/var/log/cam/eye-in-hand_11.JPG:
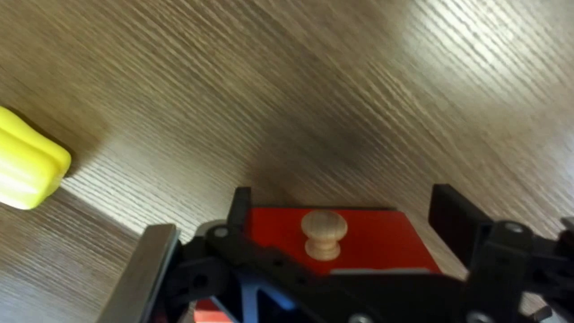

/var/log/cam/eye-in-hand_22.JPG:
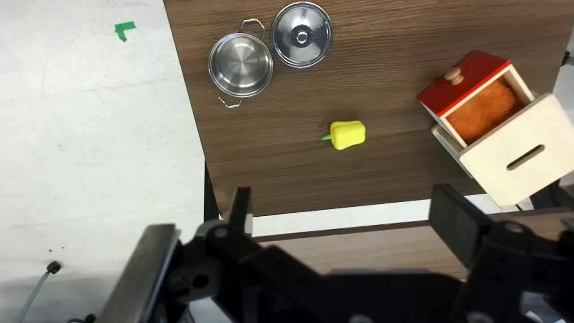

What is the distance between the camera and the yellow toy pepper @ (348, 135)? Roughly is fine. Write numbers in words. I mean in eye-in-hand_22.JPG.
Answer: Five hundred seventy-one millimetres.
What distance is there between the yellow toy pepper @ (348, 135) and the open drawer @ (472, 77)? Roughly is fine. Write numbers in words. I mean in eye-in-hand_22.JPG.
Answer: Two hundred five millimetres.
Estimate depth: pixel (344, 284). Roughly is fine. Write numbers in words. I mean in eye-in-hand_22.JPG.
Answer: Eighty-six millimetres.
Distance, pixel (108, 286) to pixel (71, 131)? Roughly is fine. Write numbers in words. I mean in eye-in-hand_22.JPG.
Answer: One thousand seven millimetres.
